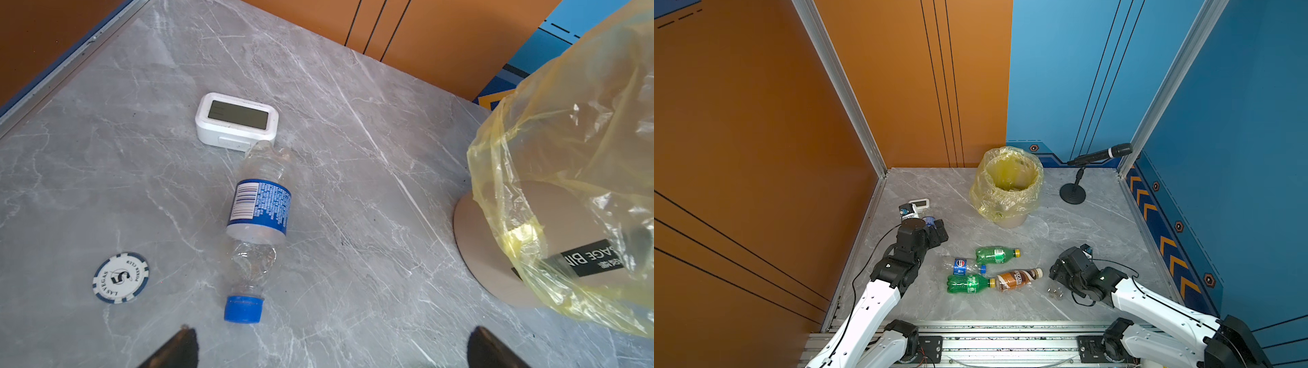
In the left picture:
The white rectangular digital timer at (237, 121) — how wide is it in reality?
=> Something like 5.9 cm.
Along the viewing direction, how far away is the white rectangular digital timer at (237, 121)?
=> Looks like 32.3 cm.
